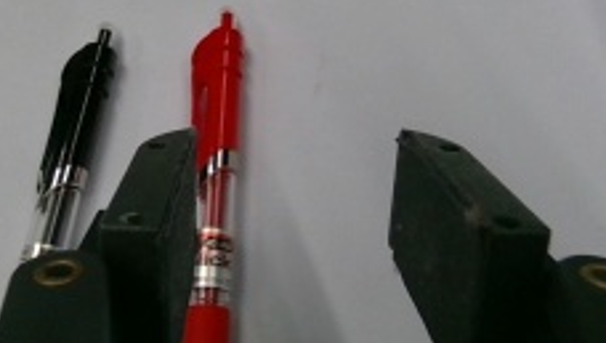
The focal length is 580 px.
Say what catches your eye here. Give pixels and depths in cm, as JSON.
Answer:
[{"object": "black pen", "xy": [78, 134], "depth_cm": 16.4}, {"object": "red pen", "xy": [216, 214], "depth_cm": 15.3}]

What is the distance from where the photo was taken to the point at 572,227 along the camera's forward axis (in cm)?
16.2

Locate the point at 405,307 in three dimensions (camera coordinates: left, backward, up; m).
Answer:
(-0.025, -0.153, -0.034)

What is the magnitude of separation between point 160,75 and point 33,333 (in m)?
0.13

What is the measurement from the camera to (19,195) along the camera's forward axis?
0.541 ft

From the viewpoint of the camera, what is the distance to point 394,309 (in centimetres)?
15.3

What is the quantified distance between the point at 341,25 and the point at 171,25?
0.06 metres

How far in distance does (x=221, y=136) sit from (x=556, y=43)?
109mm

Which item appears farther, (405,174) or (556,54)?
(556,54)

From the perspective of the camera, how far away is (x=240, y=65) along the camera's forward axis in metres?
0.18

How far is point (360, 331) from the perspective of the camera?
0.15m

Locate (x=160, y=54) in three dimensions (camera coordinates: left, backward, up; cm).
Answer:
(4.7, -18.7, 3.9)

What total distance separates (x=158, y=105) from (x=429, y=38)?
0.09 meters

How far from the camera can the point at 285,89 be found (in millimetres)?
181

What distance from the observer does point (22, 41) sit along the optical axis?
0.622ft

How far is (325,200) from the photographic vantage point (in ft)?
0.54

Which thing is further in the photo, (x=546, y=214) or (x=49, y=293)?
(x=546, y=214)

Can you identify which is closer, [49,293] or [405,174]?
[49,293]
